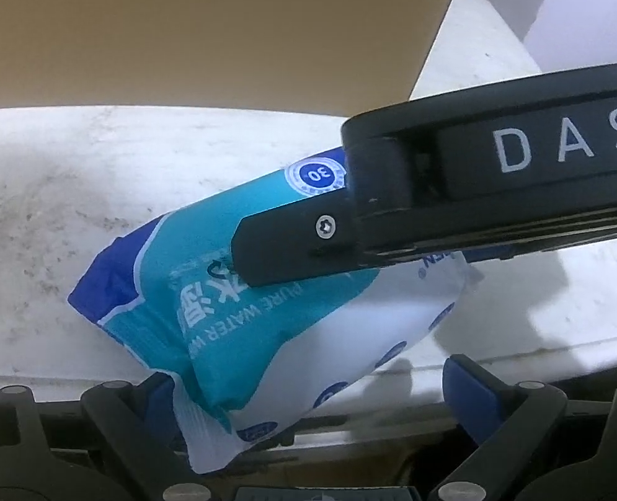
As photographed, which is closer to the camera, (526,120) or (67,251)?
(526,120)

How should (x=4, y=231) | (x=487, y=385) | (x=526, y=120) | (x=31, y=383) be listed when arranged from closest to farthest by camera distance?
1. (x=526, y=120)
2. (x=487, y=385)
3. (x=31, y=383)
4. (x=4, y=231)

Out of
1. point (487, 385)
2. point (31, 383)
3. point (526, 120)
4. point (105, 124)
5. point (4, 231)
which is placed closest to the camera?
point (526, 120)

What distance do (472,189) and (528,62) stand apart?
1.187ft

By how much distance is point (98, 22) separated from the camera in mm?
170

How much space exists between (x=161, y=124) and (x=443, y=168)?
19.0 cm

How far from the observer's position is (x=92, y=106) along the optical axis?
220mm

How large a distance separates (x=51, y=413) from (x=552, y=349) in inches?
7.92

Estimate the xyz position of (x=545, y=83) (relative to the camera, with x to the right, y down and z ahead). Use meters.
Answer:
(0.034, -0.024, 0.057)

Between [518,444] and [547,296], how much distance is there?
16.2 centimetres

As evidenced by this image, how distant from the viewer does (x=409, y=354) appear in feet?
0.59

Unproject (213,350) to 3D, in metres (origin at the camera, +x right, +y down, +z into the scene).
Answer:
(-0.023, 0.024, 0.107)

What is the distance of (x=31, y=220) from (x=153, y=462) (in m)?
0.16

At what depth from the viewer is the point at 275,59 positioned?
201 millimetres

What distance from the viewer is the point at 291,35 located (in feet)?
0.62

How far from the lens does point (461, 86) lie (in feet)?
0.96

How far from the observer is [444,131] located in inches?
2.50

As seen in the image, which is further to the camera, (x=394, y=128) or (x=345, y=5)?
(x=345, y=5)

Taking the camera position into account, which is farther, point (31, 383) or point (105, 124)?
point (105, 124)

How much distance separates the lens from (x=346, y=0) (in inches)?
6.95

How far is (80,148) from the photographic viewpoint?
0.670ft

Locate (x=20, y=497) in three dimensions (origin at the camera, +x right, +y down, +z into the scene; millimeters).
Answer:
(-43, 37, 51)
